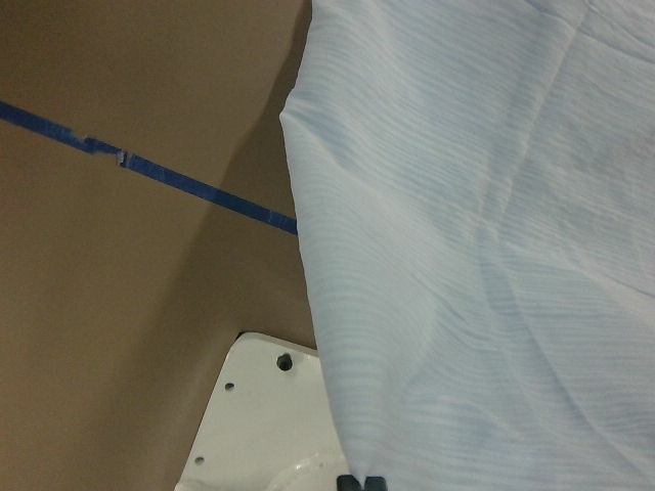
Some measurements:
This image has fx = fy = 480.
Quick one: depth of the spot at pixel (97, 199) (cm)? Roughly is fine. 30
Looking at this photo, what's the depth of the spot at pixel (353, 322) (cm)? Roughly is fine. 20
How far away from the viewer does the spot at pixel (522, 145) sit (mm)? 316
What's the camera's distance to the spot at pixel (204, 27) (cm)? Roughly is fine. 29
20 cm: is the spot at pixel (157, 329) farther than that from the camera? yes
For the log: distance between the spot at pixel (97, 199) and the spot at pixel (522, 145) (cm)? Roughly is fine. 28
